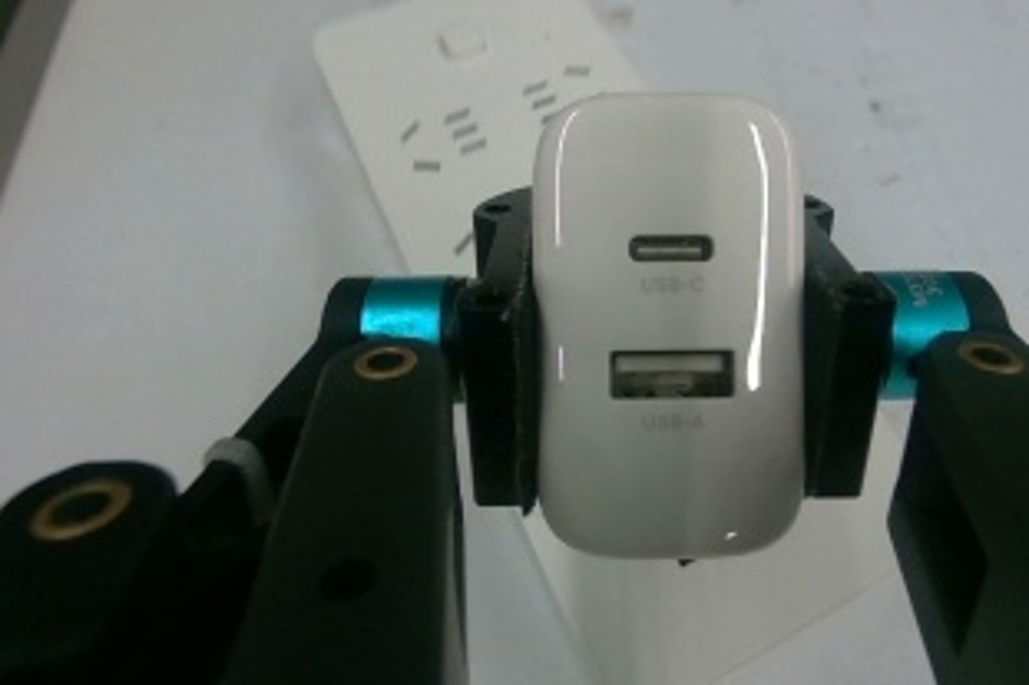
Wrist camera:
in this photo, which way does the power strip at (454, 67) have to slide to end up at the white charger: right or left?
right
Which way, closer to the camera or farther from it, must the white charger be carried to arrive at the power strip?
farther
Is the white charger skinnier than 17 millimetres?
No
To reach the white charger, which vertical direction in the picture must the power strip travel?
down
